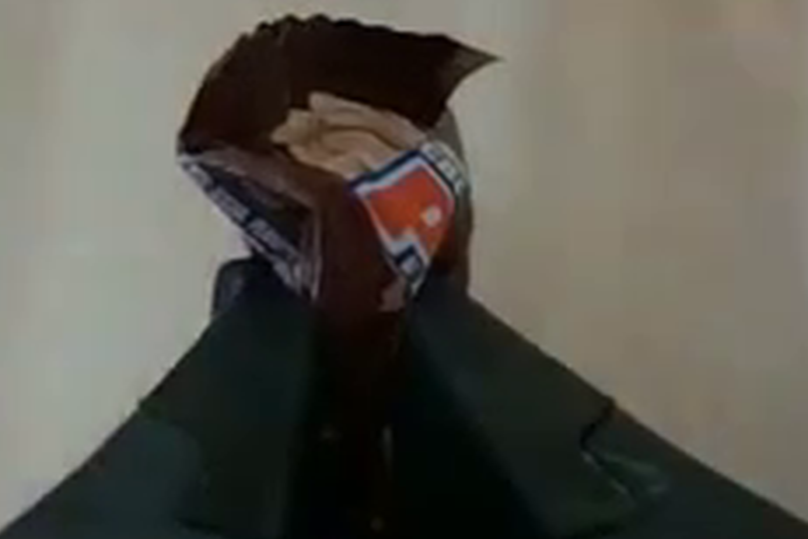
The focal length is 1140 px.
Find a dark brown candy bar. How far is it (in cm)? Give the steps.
Position in the image: (320, 152)
Endpoints: (181, 150), (466, 185)
Apparent span = √((466 - 181)² + (185 - 150)²) = 287 px
Real span ≈ 2.7 cm
Distance from the camera = focal length × real span / apparent span = 1140 × 2.7 / 287 = 10.7 cm
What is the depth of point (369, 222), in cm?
9.9
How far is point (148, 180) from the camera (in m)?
0.201
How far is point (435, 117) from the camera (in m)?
0.113
